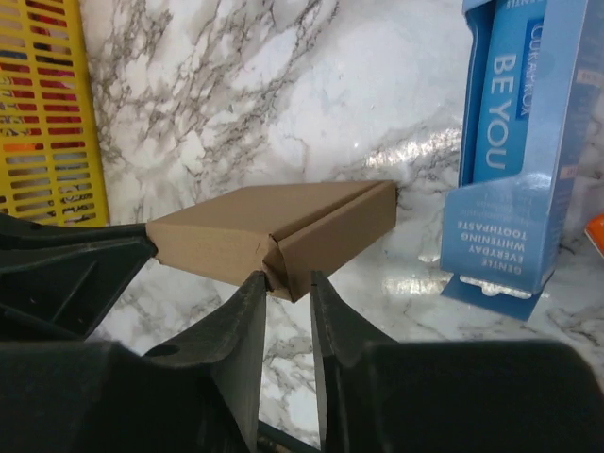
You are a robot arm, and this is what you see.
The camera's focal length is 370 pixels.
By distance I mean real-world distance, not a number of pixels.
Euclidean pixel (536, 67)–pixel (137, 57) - 39.3 centimeters
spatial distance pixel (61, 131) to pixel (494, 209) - 53.4 centimeters
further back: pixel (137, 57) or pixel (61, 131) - pixel (61, 131)
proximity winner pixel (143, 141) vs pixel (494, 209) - pixel (494, 209)
